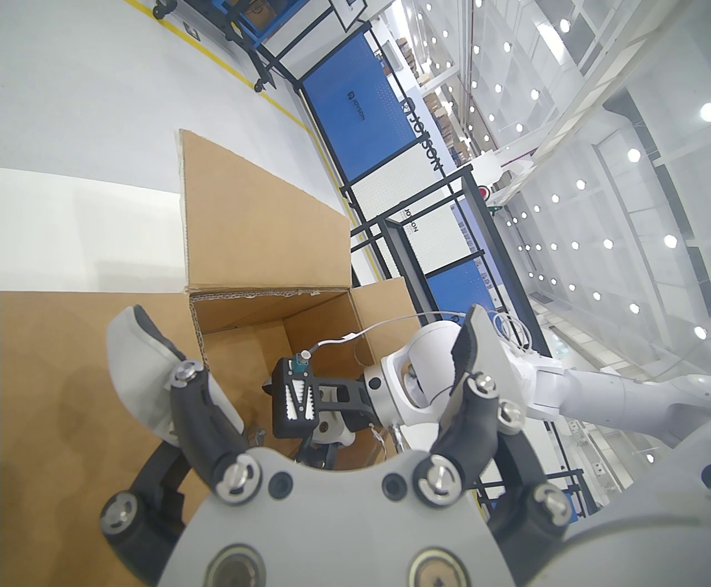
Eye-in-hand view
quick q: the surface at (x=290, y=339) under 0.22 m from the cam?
no
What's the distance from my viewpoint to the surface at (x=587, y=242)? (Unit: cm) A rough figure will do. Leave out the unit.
446
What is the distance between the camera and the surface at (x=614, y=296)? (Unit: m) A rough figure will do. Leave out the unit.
4.34
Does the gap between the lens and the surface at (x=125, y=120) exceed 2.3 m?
no
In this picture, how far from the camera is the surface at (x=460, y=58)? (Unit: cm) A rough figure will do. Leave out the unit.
422
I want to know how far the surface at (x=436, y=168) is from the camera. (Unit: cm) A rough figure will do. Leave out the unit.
295
